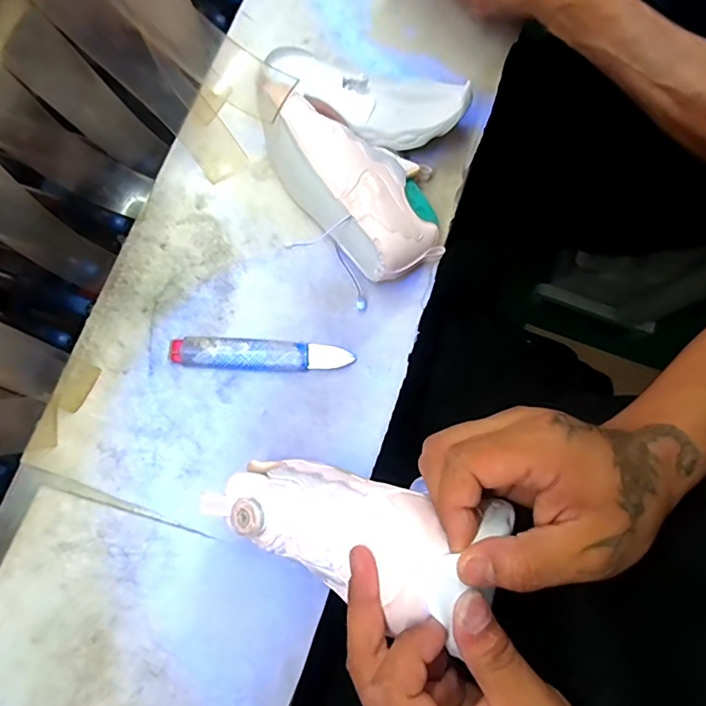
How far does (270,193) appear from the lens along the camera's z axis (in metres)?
0.497

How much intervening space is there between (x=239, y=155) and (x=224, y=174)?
2.4cm

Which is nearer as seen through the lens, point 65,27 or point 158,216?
point 65,27

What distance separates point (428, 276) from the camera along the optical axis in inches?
18.98

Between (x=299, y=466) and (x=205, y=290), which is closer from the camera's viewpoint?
(x=299, y=466)

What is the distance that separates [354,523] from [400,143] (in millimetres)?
338

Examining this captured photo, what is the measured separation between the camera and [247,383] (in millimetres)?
459

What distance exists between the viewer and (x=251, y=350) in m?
0.455

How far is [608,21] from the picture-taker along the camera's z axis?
1.374 ft

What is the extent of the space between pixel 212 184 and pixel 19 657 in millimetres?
449

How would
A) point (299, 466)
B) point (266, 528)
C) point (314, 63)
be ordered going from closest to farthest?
point (266, 528) → point (299, 466) → point (314, 63)

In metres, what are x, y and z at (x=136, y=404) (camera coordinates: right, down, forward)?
(-0.198, 0.047, 0.458)

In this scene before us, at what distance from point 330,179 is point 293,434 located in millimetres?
224

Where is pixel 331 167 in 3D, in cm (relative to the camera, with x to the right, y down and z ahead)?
(-1.9, -15.8, 42.8)

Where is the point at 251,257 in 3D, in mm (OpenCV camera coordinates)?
(-99, -93, 487)

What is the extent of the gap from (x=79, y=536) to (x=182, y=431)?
12.1cm

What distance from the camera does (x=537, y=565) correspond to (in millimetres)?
231

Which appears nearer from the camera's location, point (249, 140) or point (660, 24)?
point (660, 24)

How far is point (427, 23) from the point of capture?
1.741 ft

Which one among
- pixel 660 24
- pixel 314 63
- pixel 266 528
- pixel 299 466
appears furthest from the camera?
pixel 314 63

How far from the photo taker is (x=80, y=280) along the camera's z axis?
531 millimetres

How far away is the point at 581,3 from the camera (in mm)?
420

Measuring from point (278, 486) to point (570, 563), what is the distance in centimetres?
17.3
